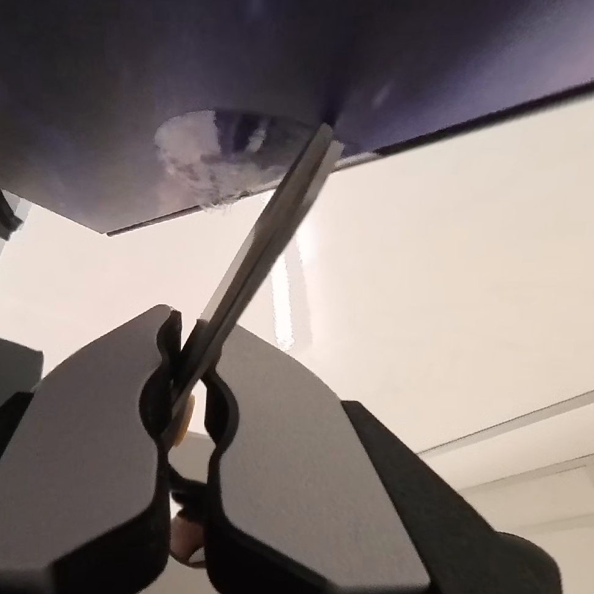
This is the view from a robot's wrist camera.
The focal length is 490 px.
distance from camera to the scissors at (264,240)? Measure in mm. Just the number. 98
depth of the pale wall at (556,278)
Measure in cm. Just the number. 84.1
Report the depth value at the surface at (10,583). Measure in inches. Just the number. 2.0
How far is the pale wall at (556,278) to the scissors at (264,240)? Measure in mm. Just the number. 830
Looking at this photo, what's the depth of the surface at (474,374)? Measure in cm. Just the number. 105.3
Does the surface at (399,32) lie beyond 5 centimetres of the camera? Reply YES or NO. YES
